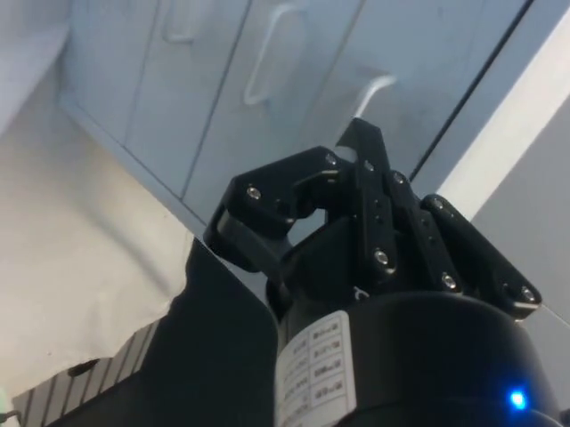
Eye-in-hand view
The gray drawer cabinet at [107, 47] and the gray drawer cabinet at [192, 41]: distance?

about 10.0 cm

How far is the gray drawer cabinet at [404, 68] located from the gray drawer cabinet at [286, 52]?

about 8.3 cm

